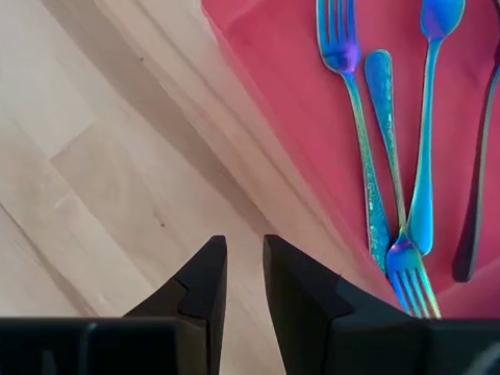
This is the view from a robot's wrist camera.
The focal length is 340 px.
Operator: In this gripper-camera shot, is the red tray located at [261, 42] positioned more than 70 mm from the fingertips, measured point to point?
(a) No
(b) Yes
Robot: b
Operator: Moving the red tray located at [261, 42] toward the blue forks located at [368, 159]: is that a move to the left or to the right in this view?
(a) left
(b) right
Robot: b
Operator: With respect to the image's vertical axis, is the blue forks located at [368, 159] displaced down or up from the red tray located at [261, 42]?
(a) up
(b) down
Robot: b
